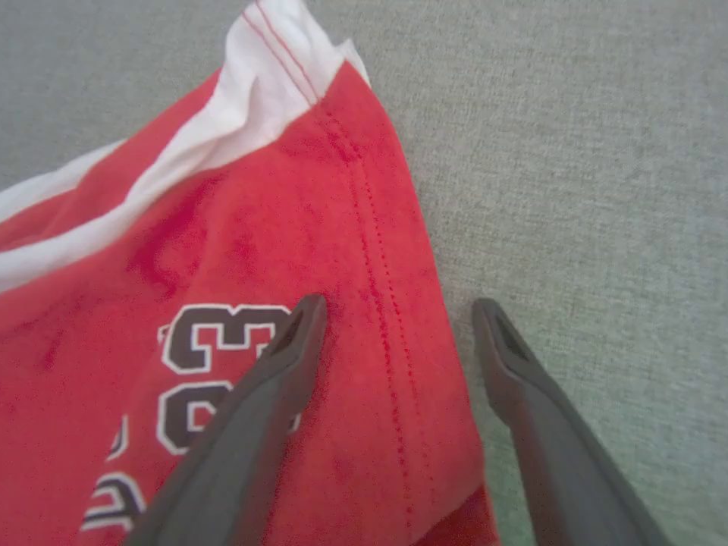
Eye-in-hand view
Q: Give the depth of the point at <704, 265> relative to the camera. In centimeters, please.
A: 9.6 cm
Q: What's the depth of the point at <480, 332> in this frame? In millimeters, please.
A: 96 mm
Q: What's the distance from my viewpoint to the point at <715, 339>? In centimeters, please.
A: 9.1 cm
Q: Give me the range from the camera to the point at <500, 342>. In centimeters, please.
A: 8.8 cm
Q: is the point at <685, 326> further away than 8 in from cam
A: no
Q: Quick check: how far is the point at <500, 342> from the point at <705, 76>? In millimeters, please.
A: 119 mm
